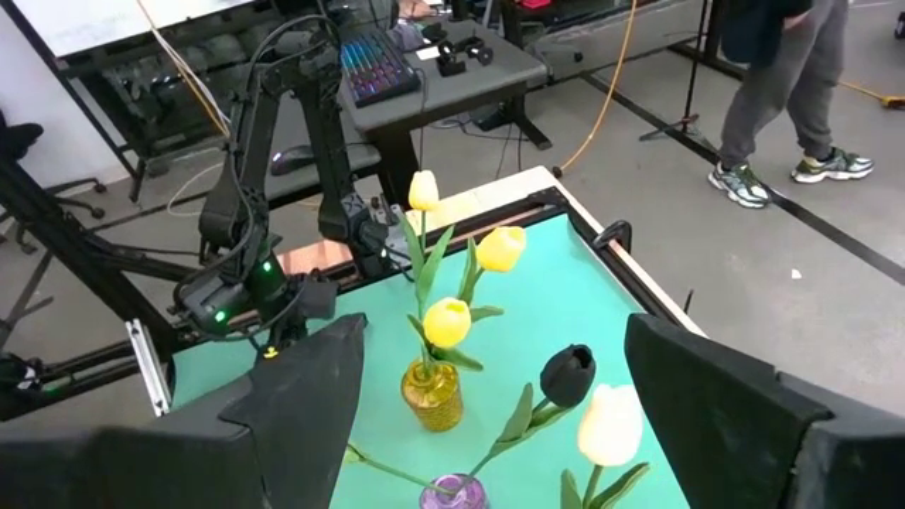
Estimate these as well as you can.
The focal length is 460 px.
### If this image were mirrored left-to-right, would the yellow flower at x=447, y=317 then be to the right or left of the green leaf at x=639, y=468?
right

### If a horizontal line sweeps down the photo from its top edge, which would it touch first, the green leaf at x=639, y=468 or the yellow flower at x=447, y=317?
the yellow flower

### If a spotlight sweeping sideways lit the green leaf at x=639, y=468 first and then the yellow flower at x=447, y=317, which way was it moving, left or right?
left

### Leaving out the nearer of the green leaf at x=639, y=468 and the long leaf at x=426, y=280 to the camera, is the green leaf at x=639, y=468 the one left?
no

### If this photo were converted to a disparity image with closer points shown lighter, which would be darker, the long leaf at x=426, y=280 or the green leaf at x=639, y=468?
the long leaf

